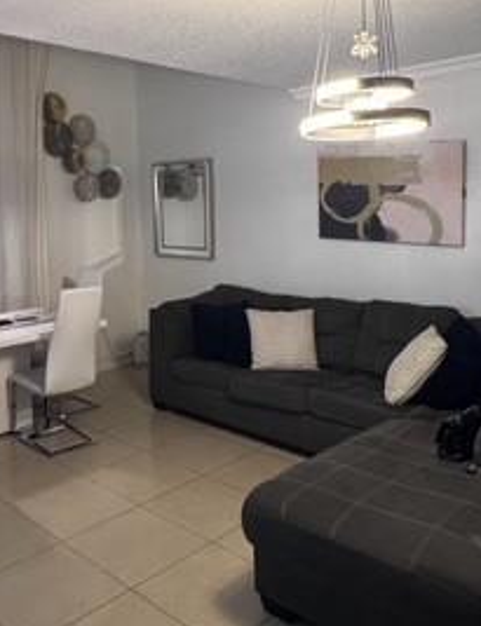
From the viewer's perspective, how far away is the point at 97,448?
389 cm

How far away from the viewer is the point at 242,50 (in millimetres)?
3257

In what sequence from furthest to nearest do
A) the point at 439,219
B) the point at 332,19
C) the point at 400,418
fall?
1. the point at 439,219
2. the point at 400,418
3. the point at 332,19

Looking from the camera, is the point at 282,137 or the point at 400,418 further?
the point at 282,137

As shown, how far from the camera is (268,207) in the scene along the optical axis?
483 cm

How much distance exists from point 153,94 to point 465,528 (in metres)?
4.39

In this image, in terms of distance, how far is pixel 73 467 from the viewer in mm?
3600

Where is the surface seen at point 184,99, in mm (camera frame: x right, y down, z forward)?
(-503, -1884, 5141)

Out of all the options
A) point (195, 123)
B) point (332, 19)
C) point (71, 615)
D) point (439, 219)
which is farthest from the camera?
point (195, 123)

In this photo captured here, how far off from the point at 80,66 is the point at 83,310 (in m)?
2.55

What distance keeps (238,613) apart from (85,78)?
14.1ft

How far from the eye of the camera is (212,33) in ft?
9.54

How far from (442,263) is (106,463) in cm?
240

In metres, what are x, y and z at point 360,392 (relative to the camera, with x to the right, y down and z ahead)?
(0.64, 0.41, 3.78)

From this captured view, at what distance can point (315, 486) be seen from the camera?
2418 millimetres

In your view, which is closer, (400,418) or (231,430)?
(400,418)

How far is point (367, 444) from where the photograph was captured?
284cm

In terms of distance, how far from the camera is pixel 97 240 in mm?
5422

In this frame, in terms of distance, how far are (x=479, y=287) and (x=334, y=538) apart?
2.30m

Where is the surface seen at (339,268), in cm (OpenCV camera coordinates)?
(66, -36, 455)

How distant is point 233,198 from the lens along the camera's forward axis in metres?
5.01

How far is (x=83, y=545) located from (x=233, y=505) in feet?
2.59

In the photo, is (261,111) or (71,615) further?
(261,111)
